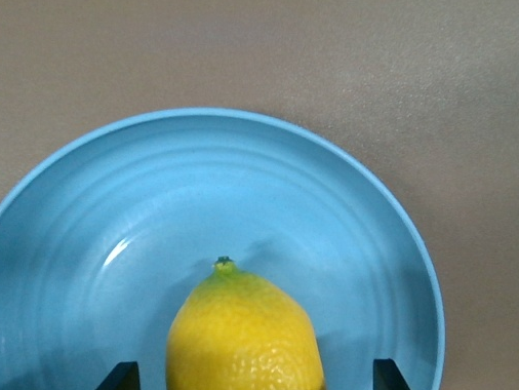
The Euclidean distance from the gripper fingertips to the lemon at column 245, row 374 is 42 millimetres.
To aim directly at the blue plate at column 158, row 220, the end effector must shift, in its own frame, up.
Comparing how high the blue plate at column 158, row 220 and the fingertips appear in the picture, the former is higher.
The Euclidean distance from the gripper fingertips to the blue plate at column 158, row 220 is 73 millimetres.
